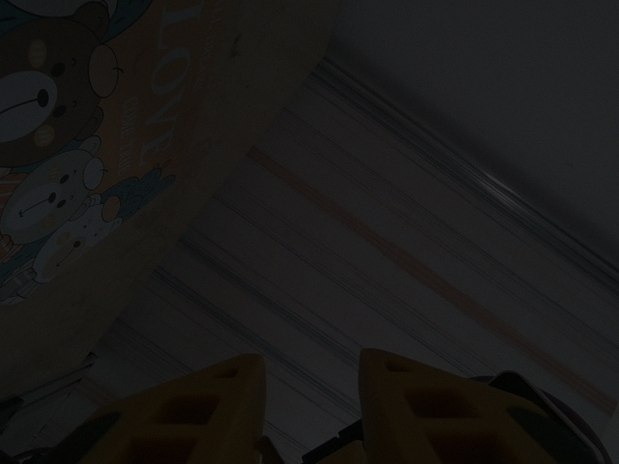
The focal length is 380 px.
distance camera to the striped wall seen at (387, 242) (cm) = 78.3
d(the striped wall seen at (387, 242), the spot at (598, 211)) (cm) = 45.7
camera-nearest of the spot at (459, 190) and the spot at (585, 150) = spot at (585, 150)
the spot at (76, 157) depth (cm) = 14.4
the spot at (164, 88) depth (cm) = 16.9
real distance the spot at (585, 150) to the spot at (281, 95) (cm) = 56.0
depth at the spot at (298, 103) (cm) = 79.8
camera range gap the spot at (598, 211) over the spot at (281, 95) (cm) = 13.4
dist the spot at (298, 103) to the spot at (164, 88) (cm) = 66.3
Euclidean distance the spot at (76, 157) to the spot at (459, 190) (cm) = 80.5
